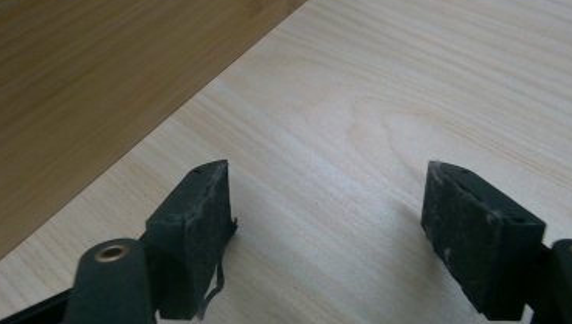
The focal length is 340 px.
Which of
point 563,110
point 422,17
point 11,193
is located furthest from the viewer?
point 422,17

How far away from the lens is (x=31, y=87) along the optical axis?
86 millimetres

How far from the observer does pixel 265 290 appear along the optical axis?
0.098 m

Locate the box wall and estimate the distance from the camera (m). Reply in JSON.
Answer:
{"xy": [87, 76], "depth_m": 0.096}

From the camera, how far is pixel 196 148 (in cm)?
12.4

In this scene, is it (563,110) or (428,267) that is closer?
(428,267)

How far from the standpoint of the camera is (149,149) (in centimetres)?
12.4

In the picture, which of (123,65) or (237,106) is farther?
(237,106)

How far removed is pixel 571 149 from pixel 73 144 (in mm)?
168

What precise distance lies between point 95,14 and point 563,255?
0.118 m

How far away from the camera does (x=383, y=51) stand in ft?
0.482

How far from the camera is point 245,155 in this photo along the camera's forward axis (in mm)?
121

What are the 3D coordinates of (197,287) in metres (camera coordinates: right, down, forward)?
(-0.018, 0.025, 0.069)

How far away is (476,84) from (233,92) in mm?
100

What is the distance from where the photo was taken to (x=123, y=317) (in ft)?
0.158

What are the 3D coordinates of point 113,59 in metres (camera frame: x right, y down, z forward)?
(-0.050, -0.030, 0.100)

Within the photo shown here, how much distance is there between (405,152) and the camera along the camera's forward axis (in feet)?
0.393
